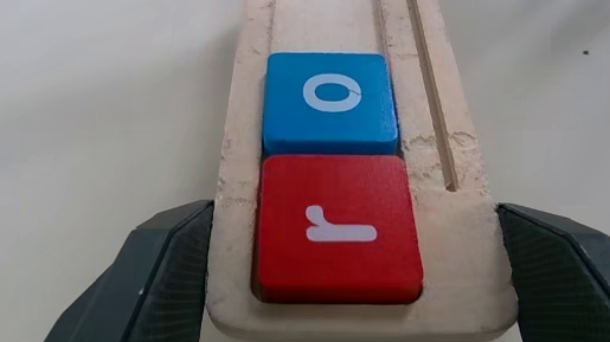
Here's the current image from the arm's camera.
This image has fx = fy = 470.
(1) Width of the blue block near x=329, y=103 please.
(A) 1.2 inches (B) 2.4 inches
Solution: (A) 1.2 inches
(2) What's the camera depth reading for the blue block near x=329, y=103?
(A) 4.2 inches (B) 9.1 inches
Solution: (A) 4.2 inches
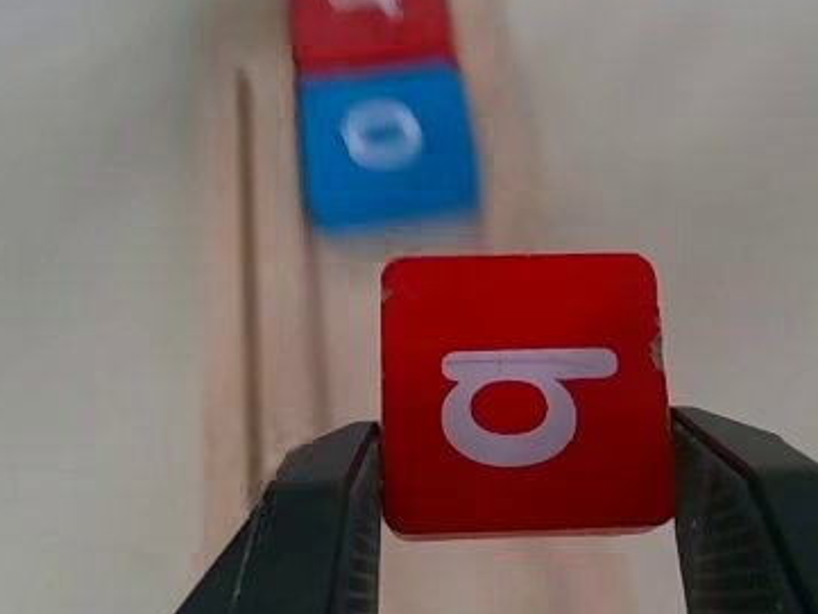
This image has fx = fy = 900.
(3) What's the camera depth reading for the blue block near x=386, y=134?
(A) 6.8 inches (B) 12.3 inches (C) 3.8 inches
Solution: (A) 6.8 inches
